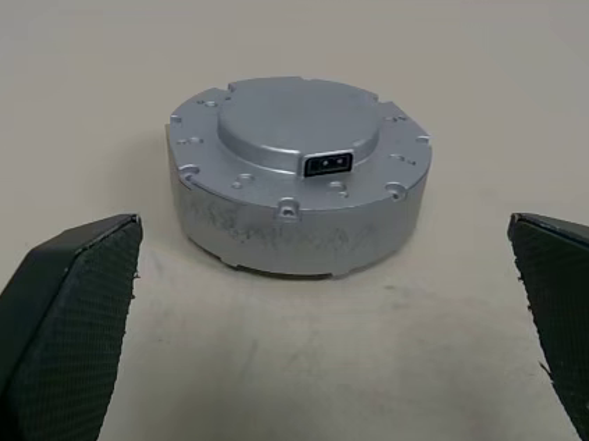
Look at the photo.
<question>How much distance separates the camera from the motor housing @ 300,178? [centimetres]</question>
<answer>Around 17.5 centimetres.</answer>
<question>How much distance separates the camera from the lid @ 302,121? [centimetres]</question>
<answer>Around 18.7 centimetres.</answer>
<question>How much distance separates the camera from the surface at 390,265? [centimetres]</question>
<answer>Around 19.8 centimetres.</answer>
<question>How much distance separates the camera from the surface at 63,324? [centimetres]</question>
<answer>Around 6.7 centimetres.</answer>
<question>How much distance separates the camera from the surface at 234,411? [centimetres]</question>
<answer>Around 14.8 centimetres.</answer>
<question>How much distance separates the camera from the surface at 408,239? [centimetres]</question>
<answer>Around 20.9 centimetres.</answer>
